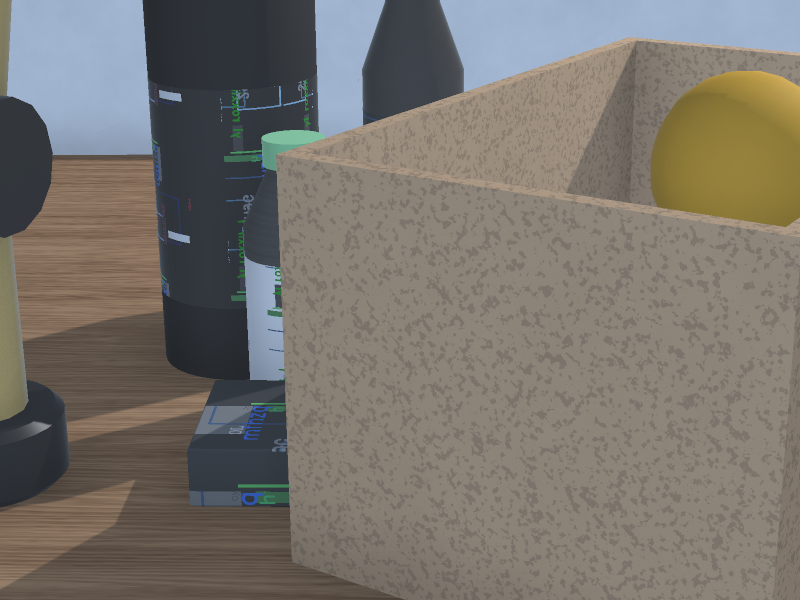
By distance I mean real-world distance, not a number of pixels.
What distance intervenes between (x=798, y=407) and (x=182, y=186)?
387 millimetres

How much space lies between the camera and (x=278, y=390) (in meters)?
0.71

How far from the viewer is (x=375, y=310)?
552 millimetres

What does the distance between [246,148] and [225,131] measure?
0.01 metres

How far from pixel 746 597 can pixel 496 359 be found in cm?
11.6

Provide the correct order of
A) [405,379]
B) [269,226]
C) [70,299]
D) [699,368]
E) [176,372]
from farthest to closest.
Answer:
[70,299], [176,372], [269,226], [405,379], [699,368]

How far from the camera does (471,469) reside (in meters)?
0.55

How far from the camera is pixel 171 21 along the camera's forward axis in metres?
0.74

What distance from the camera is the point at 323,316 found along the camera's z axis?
0.57 metres

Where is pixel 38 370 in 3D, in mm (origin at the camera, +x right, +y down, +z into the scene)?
(-195, 38, 813)

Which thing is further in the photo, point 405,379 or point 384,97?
point 384,97

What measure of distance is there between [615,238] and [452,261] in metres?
0.07

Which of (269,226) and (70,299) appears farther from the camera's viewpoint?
(70,299)

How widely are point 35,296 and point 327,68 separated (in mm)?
412

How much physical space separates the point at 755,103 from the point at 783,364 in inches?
7.81

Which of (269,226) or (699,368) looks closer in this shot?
(699,368)

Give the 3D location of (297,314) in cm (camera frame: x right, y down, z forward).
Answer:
(-3.9, 0.6, 57.3)

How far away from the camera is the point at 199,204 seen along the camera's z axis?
2.521 ft

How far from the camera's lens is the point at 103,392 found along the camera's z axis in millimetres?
783

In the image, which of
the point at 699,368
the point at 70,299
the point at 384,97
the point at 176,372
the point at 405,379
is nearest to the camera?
the point at 699,368

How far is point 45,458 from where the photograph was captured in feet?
2.19

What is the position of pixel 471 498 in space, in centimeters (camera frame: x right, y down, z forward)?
(2.6, 7.3, 55.1)

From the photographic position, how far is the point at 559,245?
19.68 inches
